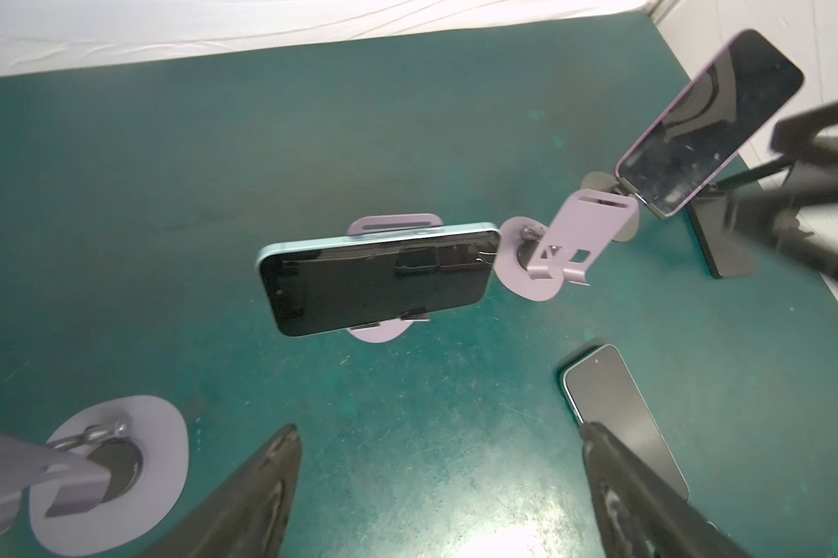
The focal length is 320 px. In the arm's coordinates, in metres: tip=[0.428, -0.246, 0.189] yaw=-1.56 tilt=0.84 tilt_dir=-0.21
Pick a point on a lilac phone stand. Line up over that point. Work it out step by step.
Lilac phone stand: at (545, 256)
Where the gripper would land: (384, 408)
Offset right in the image ≈ 0.125 m
Offset up in the image ≈ 0.114 m
Image right, in the arm's axes = (cos(yaw), sin(yaw)) = (cos(-1.56), sin(-1.56)) = (0.011, -1.000)
Image up, in the arm's axes = (-sin(yaw), cos(yaw)) = (1.000, 0.011)
Move = offset right × image right + offset up × image up = 0.125 × (0.011, -1.000) + 0.114 × (1.000, 0.011) = (0.115, -0.124) m
New position = tip + move = (0.428, -0.246) + (0.115, -0.124) = (0.543, -0.370) m
Distance to move = √(0.115² + (-0.124)²) = 0.169 m
Lined up before the move (within 0.02 m)? 0.169 ≥ 0.02, so no
